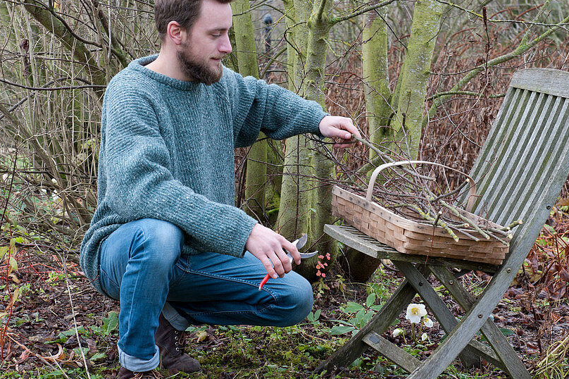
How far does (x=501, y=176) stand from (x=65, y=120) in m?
2.52

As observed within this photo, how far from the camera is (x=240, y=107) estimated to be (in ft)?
10.3

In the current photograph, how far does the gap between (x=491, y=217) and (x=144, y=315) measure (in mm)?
1499

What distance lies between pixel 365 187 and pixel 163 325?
1143 mm

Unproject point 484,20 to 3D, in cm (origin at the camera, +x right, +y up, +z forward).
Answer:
(95, 80, 315)

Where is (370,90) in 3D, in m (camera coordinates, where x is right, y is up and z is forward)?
(0.53, 0.61, 4.10)

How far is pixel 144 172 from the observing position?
2449mm

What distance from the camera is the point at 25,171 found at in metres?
3.61

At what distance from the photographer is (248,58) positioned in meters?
4.06

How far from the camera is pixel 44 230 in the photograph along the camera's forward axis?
3940 mm

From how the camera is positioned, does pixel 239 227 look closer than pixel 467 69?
Yes

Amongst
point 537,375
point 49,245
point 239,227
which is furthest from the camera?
point 49,245

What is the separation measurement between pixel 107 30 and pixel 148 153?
1475mm

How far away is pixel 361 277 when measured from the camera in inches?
165

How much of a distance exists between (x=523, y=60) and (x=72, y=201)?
146 inches

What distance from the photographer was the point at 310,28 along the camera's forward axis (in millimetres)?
3426

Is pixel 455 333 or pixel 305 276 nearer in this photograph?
pixel 455 333

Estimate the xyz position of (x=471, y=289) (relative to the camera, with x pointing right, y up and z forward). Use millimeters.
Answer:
(1213, -647, 4292)

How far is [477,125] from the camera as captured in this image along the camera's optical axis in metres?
5.18

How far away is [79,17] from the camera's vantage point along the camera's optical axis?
3.82m

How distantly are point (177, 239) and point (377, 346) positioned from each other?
40.2 inches

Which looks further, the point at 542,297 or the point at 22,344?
the point at 542,297

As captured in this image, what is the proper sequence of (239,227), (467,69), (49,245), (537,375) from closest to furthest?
(239,227) → (537,375) → (49,245) → (467,69)
